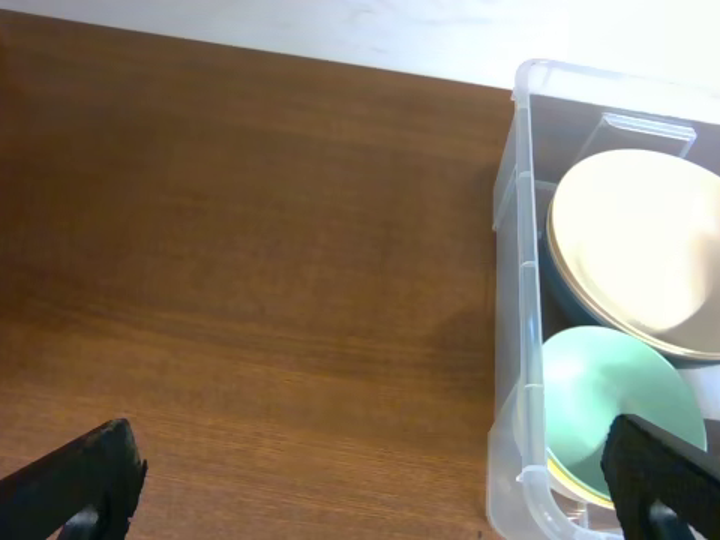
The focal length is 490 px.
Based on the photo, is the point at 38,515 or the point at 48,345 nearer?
the point at 38,515

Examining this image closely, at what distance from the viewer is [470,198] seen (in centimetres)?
51.1

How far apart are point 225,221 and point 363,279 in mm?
146

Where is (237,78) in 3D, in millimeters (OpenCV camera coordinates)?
(-149, -233, 599)

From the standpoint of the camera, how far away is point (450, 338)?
41.6 centimetres

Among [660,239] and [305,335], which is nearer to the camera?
[305,335]

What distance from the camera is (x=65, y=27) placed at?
63.2 centimetres

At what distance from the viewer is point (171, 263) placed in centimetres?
44.0

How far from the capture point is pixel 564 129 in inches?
18.41

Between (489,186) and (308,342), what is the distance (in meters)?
0.265

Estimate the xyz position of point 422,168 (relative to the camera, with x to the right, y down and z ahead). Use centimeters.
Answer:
(6.9, -11.1, 53.3)

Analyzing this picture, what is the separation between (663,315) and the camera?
421mm

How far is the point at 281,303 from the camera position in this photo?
42.4 cm

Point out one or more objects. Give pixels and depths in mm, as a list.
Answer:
- darker bowl [555, 293]: 405 mm

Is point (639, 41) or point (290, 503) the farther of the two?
point (639, 41)

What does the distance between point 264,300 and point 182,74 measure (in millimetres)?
342

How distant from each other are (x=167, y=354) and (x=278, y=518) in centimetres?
15.3

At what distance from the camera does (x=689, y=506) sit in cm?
7.0
